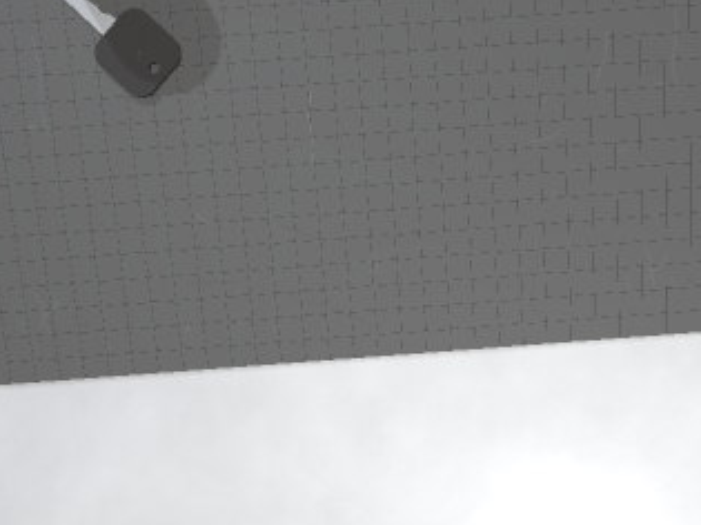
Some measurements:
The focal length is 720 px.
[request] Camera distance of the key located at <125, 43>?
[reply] roughly 28.3 centimetres
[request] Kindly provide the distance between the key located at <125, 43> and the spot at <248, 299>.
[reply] roughly 10.7 centimetres
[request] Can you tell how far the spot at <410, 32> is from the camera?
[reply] roughly 28.7 centimetres
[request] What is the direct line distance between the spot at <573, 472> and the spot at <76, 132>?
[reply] roughly 24.5 centimetres
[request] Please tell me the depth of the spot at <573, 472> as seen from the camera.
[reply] roughly 29.7 centimetres
